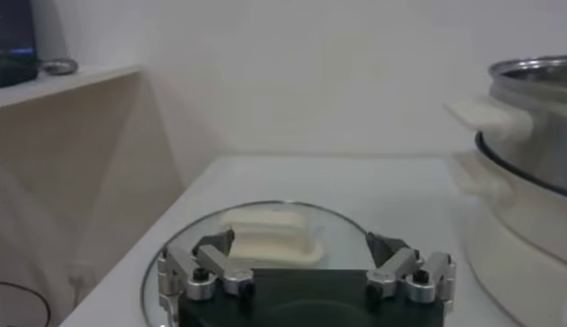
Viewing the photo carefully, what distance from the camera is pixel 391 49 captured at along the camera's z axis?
608 mm

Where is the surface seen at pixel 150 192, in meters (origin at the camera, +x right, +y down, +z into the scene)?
(-0.322, 0.070, 0.815)

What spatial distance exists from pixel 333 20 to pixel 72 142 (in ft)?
2.175

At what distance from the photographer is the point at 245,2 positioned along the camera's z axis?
62.1cm

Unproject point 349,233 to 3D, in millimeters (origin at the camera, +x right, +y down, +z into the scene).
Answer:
(88, 93, 447)

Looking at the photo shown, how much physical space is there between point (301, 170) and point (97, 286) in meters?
0.380

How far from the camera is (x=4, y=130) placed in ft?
2.703

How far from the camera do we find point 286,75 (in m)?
0.657

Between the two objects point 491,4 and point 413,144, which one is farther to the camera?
point 413,144

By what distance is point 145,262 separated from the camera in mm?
417

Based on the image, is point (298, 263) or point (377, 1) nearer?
point (298, 263)

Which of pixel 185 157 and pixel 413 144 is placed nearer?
pixel 413 144

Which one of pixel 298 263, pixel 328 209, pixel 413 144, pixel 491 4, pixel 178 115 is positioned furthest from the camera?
pixel 178 115

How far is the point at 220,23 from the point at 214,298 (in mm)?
598

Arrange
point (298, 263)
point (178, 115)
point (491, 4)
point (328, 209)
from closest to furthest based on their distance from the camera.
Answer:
1. point (298, 263)
2. point (328, 209)
3. point (491, 4)
4. point (178, 115)

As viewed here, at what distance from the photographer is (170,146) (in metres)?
0.758

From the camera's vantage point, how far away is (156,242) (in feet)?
1.491

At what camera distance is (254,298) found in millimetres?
151

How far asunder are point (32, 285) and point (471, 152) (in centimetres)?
123.6

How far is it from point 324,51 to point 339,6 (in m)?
0.081

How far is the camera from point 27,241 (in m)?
0.957

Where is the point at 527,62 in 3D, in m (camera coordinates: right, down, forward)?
(0.275, -0.113, 0.368)

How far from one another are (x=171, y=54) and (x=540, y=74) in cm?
61.6
